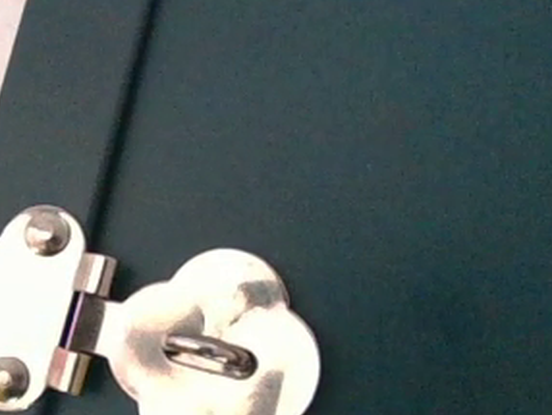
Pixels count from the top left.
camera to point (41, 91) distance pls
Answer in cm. 9.6
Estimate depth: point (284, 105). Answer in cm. 9.1
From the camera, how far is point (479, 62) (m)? 0.088
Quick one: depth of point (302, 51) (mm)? 93
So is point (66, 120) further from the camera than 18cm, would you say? No
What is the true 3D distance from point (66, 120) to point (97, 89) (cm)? 0.5
